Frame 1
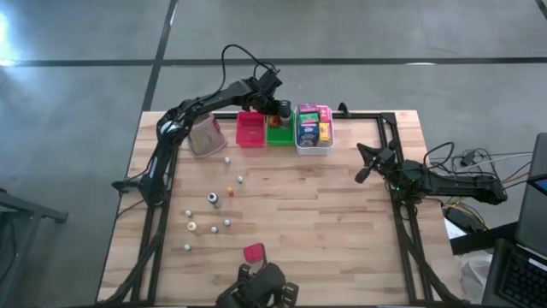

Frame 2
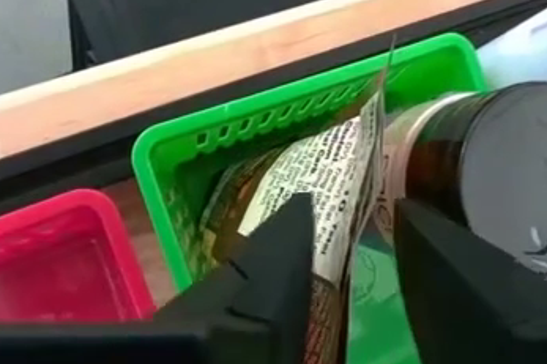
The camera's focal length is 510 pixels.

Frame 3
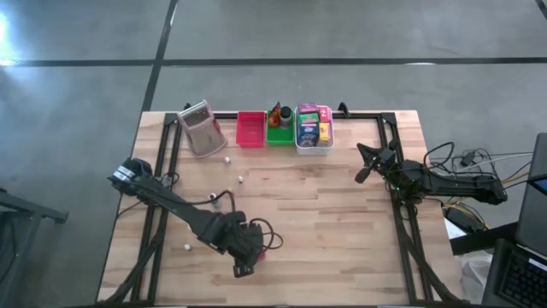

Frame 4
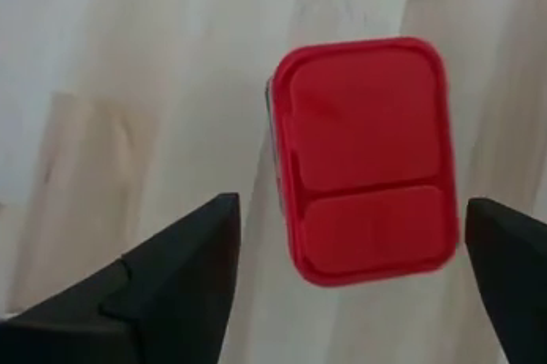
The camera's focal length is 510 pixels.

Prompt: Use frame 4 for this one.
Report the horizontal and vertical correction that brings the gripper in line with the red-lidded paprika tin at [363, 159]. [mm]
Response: Right 4mm, then up 1mm.

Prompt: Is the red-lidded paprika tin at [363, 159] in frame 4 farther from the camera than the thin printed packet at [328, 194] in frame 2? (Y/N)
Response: Y.

